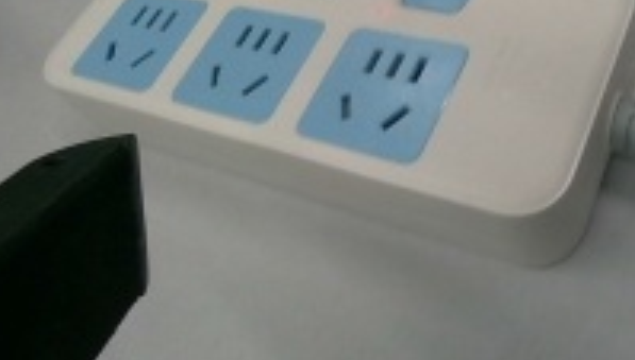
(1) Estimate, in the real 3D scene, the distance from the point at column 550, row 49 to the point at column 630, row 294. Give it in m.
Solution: approx 0.057 m
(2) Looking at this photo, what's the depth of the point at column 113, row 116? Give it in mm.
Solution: Estimated at 211 mm.
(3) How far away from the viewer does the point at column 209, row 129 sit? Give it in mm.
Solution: 181 mm from the camera.
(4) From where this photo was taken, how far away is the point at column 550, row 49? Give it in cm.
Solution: It's about 15.1 cm away.
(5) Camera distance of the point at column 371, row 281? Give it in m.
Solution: Estimated at 0.175 m.
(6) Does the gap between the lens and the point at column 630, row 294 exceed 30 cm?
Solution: No
